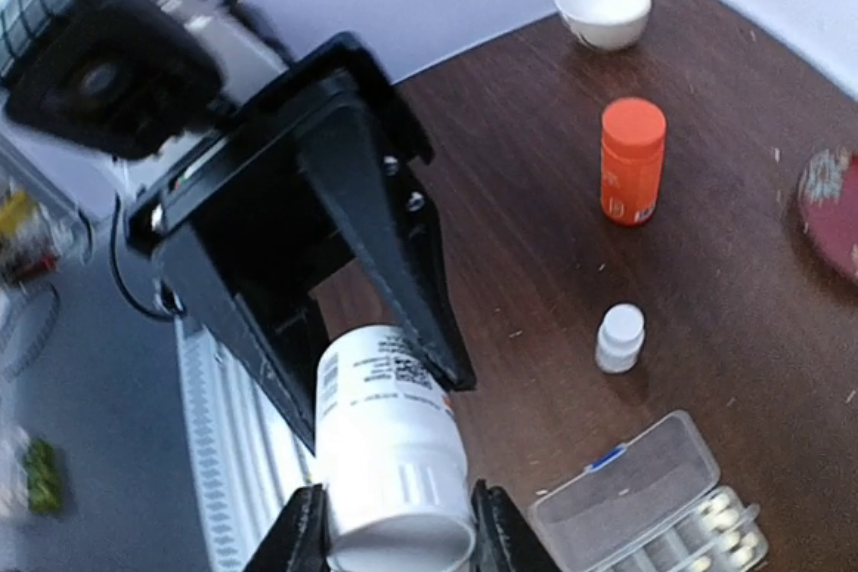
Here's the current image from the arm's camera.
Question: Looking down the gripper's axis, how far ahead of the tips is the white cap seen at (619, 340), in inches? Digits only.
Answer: 7.8

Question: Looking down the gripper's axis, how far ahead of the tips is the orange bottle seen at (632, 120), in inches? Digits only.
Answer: 11.8

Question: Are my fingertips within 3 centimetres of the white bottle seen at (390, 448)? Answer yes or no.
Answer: Yes.

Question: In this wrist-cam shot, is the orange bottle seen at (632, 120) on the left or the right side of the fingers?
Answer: right

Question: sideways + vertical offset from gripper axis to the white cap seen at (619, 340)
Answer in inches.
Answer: 6.0 right and 4.0 down

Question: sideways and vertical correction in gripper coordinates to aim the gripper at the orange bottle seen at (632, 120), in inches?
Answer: 7.3 right and 1.2 up

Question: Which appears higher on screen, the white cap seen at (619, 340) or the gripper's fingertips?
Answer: The white cap seen at (619, 340).

